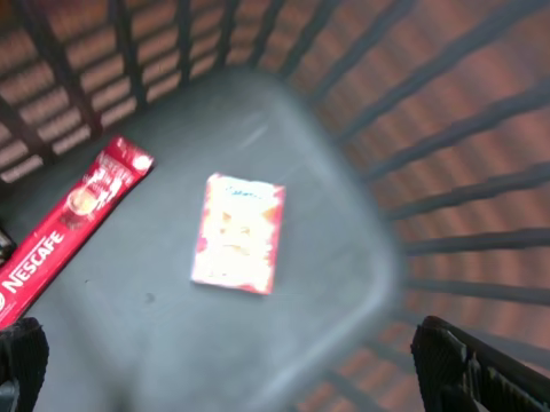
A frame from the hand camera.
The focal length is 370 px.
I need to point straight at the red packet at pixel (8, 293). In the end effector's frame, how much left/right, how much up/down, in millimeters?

139 mm to the left, 78 mm down

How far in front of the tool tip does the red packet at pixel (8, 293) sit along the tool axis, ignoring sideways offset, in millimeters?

approx. 112 mm

